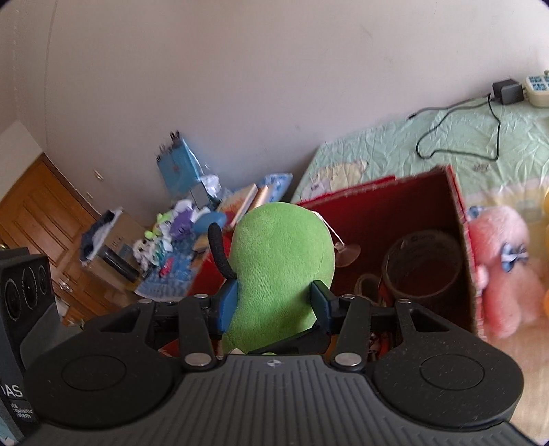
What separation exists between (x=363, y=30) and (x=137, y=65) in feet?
2.37

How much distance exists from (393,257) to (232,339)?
7.46 inches

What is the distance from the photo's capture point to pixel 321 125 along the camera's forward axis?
0.63 meters

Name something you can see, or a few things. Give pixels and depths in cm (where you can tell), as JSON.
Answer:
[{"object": "red box", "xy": [460, 220], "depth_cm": 13.6}, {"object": "pink plush", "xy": [501, 268]}, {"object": "dark round container", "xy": [422, 264], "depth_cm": 25.5}]

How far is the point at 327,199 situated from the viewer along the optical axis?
25.0 cm

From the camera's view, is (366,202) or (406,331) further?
(366,202)

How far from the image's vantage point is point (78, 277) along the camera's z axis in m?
1.81

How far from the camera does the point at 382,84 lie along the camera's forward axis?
0.48 meters

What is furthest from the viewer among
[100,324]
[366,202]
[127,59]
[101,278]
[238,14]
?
[101,278]

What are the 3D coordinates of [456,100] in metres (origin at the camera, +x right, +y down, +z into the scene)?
(0.401, -0.270, 0.415)

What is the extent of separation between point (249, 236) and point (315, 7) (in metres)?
0.54

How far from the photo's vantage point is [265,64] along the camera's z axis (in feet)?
1.81

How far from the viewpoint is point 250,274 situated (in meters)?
0.12

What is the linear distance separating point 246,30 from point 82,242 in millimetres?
1189

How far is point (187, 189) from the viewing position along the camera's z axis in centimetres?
89.7

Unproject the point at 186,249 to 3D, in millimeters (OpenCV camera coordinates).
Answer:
(-291, 90, 800)

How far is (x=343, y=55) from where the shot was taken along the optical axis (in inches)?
18.23

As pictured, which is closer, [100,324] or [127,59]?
[100,324]
